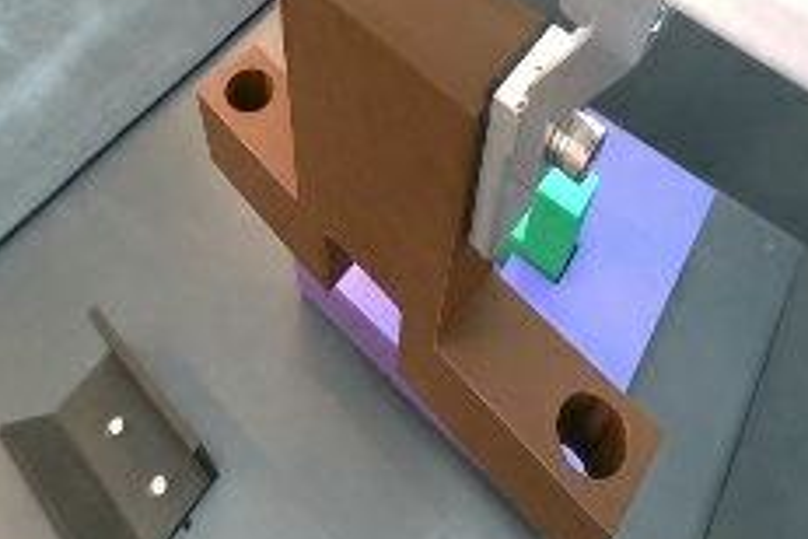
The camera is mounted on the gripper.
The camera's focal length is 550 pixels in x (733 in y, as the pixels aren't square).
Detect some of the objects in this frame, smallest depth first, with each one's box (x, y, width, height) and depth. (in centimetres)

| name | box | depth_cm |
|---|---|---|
| green plastic block | [500, 168, 98, 112] | 36.4 |
| purple block | [297, 122, 417, 280] | 40.0 |

